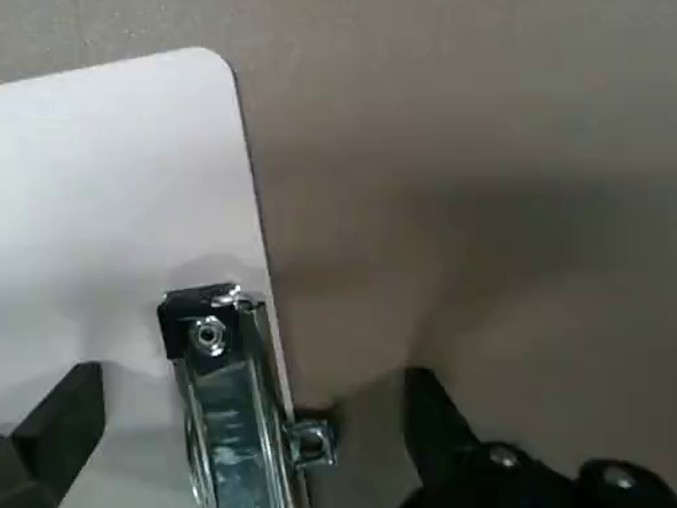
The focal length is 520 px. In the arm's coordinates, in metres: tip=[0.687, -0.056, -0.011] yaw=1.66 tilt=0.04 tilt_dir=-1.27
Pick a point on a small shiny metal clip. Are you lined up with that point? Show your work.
Small shiny metal clip: at (250, 455)
Where the gripper would land: (259, 373)
Error right in the picture ≈ 0.000 m
Error up in the picture ≈ -0.010 m
Picture right, in the arm's axes = (cos(yaw), sin(yaw)) = (cos(1.66), sin(1.66)) = (-0.089, 0.996)
Picture up, in the arm's axes = (-sin(yaw), cos(yaw)) = (-0.996, -0.089)
Move = error right * picture right + error up * picture up = 0.000 * (-0.089, 0.996) + (-0.010) * (-0.996, -0.089) = (0.010, 0.001) m
Goal = tip + move = (0.687, -0.056) + (0.010, 0.001) = (0.697, -0.055) m
Length of the move = sqrt(0.010^2 + 0.001^2) = 0.010 m
Lined up (within 0.02 m)? 0.010 < 0.02, so yes
